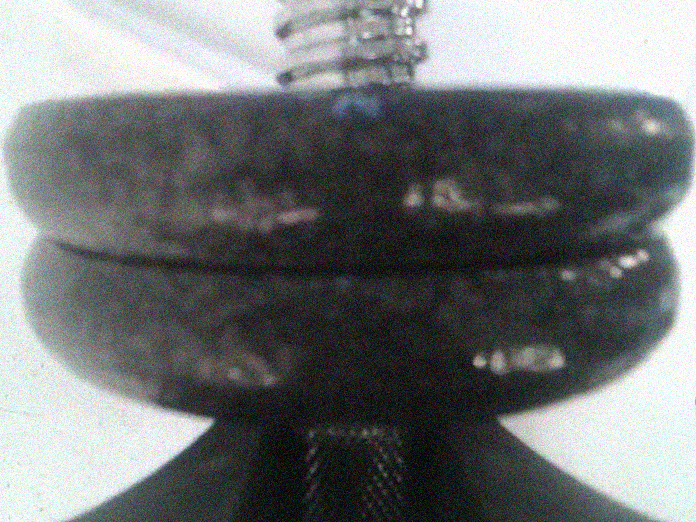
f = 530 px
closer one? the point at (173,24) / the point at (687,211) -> the point at (173,24)
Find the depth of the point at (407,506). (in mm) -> 84 millimeters
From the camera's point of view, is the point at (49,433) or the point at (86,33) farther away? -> the point at (86,33)
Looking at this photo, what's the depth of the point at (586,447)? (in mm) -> 200 millimeters
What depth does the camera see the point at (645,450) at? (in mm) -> 205 millimeters
